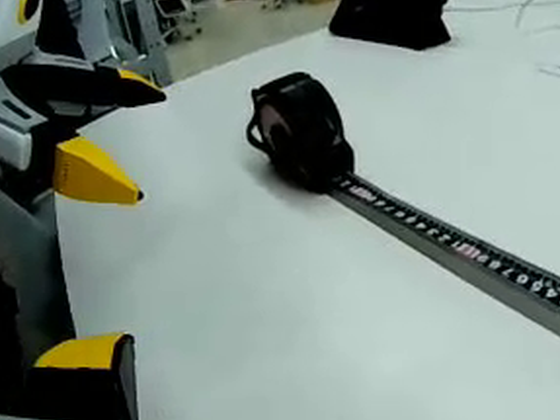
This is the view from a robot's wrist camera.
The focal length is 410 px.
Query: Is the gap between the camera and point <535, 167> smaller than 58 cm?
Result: yes
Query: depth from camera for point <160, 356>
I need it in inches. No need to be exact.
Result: 10 in
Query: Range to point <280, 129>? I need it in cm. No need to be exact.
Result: 34 cm
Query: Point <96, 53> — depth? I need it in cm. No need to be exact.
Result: 112 cm
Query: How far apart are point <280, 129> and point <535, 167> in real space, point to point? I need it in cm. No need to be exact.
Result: 22 cm
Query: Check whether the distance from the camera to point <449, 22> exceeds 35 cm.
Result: yes
